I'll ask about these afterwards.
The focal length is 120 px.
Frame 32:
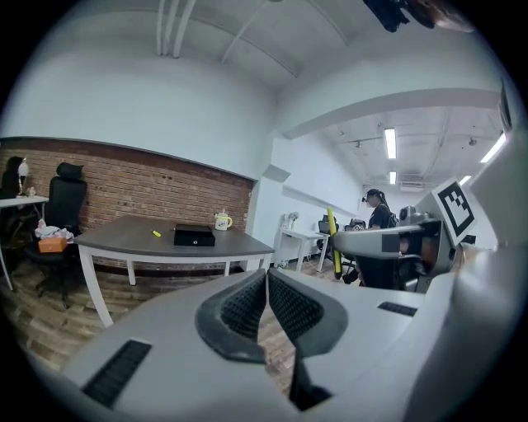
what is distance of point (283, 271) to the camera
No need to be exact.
0.1m.
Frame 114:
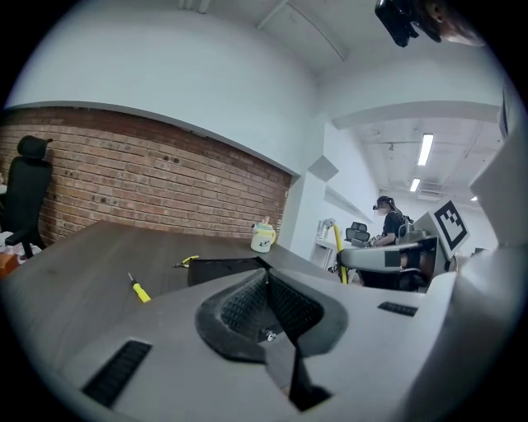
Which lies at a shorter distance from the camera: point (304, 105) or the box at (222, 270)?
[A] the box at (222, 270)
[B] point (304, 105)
[A]
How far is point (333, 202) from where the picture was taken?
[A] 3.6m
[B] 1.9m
[B]
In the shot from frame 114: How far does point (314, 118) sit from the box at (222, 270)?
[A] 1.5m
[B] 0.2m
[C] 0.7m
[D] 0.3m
[A]
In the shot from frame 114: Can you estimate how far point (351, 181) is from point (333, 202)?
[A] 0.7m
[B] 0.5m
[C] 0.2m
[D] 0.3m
[A]
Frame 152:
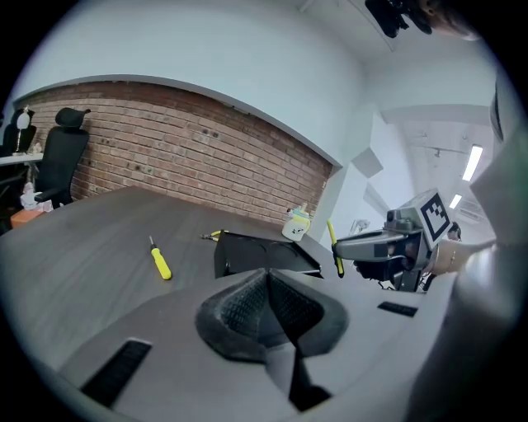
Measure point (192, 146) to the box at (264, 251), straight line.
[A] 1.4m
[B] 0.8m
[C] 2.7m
[B]
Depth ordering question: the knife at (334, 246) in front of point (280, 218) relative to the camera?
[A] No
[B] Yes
[B]
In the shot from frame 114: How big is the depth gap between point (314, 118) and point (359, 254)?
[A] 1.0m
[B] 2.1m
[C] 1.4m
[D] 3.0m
[A]
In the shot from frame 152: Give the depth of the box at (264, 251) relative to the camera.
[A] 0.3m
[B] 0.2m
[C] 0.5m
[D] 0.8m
[A]
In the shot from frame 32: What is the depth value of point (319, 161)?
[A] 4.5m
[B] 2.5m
[B]
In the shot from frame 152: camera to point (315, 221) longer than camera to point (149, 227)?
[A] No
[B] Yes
[B]
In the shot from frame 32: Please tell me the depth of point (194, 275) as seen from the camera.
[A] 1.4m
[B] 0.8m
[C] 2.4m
[A]
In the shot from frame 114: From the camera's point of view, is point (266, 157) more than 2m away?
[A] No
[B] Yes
[A]
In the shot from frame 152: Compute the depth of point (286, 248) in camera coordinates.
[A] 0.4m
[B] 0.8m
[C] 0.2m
[A]
